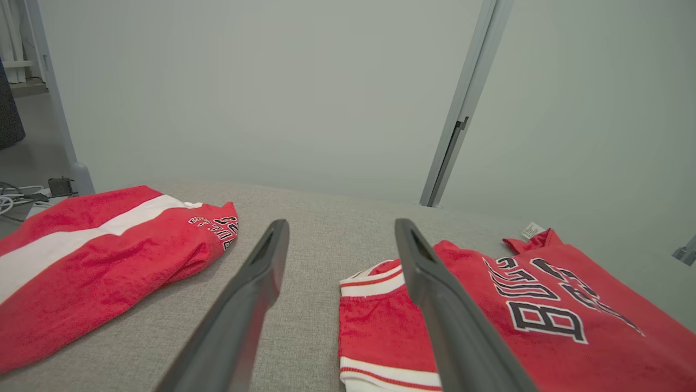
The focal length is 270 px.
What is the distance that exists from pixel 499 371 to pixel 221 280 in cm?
25.5

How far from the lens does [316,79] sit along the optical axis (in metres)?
0.641

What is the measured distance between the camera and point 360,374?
18.6 centimetres

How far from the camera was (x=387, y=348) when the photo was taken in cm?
20.7

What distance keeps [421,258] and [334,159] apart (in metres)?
0.661

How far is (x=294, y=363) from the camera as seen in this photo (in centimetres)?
19.5

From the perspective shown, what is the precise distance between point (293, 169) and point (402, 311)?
56.7cm

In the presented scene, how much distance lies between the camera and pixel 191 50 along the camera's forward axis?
1.966 feet

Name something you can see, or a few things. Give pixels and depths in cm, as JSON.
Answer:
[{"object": "jersey", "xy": [597, 348], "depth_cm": 20.8}]

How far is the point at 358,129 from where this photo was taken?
699mm

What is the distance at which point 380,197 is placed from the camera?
79.0cm

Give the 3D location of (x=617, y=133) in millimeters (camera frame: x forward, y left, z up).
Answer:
(724, -764, 164)

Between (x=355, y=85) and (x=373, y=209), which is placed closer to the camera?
(x=373, y=209)

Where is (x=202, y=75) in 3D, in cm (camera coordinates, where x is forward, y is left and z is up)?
(62.5, 34.2, 27.3)

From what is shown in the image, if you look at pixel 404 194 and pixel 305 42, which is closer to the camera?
pixel 305 42

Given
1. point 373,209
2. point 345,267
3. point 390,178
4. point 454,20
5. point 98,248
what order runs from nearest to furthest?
point 98,248 → point 345,267 → point 373,209 → point 454,20 → point 390,178

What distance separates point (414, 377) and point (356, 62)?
2.033ft

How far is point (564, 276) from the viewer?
0.277 m
